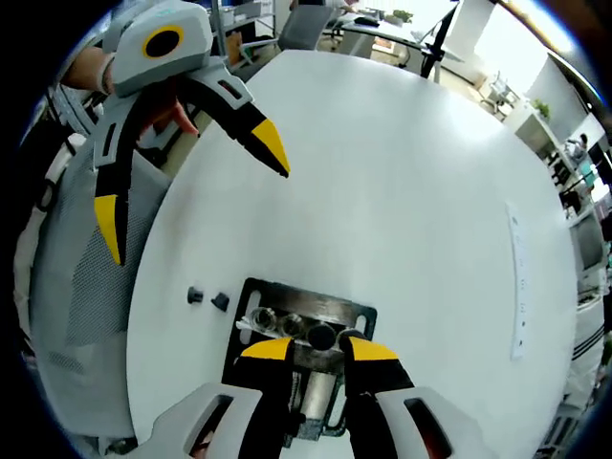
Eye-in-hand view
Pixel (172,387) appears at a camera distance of 15 cm.
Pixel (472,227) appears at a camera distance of 24 cm.
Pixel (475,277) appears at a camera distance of 21 cm.
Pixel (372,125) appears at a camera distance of 29 cm.
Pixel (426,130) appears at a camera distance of 30 cm.
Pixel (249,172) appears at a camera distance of 25 cm.
